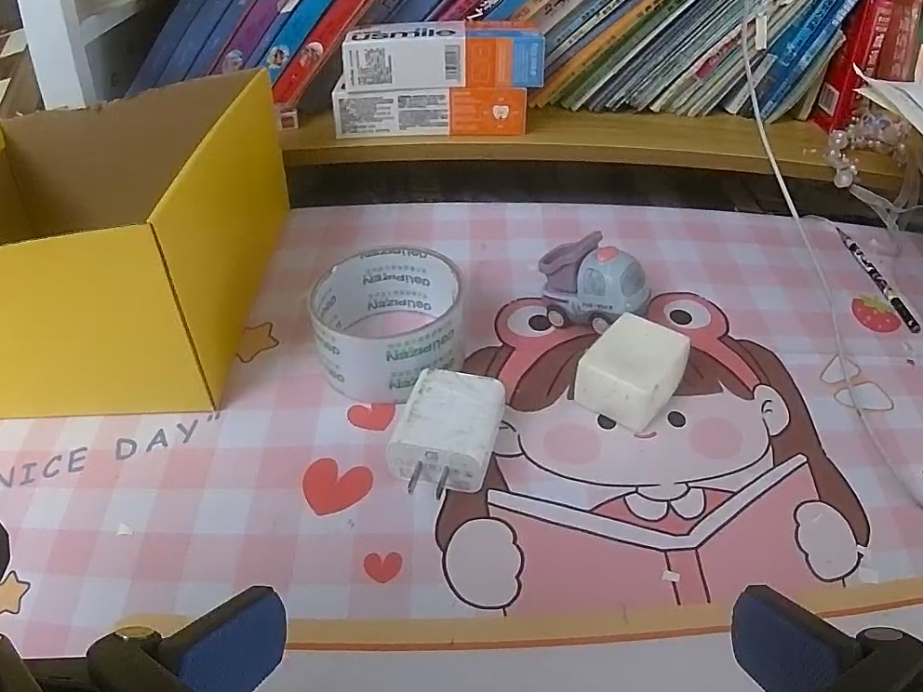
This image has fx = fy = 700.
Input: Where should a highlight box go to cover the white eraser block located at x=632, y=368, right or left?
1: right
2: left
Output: 1
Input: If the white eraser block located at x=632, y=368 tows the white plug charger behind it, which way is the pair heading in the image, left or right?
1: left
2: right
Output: 2
